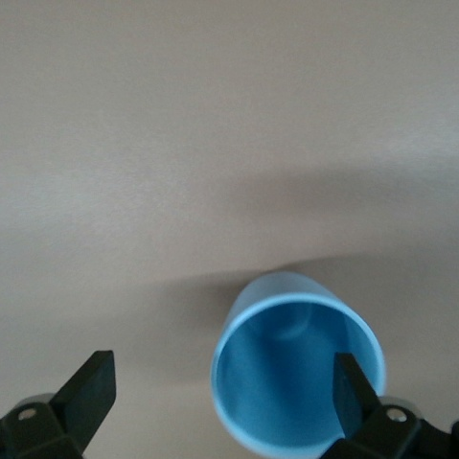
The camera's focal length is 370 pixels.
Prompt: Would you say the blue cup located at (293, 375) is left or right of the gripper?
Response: right

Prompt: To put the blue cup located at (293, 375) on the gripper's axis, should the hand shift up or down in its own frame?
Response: down

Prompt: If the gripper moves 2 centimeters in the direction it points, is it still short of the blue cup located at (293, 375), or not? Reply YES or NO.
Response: YES

